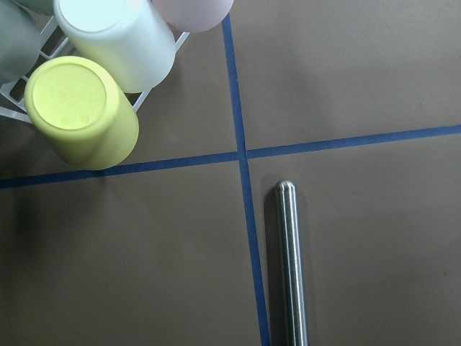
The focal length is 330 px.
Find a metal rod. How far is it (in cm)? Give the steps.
Location: (297, 331)
Edge pixels: (283, 264), (301, 262)
Apparent size = √((301 − 283)² + (264 − 262)²) = 18 px
Actual size ≈ 1.9 cm
Distance = focal length × actual size / apparent size = 330 × 1.9 / 18 = 34.8 cm
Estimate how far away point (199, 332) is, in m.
0.36
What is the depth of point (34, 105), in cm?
20.5
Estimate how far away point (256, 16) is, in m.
0.38
